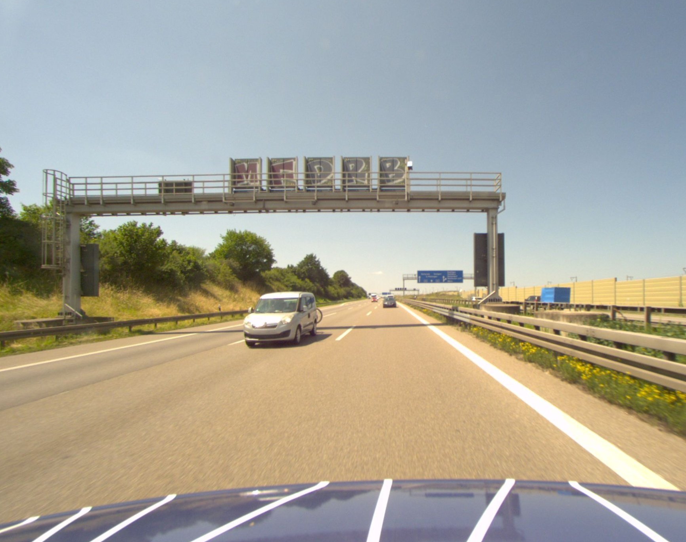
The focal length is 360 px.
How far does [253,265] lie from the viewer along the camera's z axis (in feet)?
186

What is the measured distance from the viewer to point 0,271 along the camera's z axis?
21.9m

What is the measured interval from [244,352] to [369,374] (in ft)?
18.6

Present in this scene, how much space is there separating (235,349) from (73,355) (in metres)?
5.59

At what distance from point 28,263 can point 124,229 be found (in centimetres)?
804

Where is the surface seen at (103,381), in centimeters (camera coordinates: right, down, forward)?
(-516, 245, 850)

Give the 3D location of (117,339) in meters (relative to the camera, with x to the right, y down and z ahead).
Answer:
(-10.00, 3.20, 17.63)

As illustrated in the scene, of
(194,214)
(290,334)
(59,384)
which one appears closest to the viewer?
(59,384)

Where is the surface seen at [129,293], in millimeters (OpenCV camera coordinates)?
(-15452, 1850, 28977)

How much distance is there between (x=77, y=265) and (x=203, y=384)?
16.4 meters

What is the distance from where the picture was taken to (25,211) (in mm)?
30989

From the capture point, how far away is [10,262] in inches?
912

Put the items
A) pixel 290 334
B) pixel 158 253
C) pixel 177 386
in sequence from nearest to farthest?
1. pixel 177 386
2. pixel 290 334
3. pixel 158 253

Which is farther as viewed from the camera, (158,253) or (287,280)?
(287,280)

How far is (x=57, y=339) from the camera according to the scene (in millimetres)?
15771

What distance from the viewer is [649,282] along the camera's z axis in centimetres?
3476

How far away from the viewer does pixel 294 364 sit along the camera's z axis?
9268 mm

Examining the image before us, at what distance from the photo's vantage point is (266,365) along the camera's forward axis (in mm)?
9259

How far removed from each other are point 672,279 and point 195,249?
51.1m

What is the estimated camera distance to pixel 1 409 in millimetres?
6566

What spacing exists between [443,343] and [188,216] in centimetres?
1477

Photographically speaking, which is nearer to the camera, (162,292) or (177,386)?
(177,386)
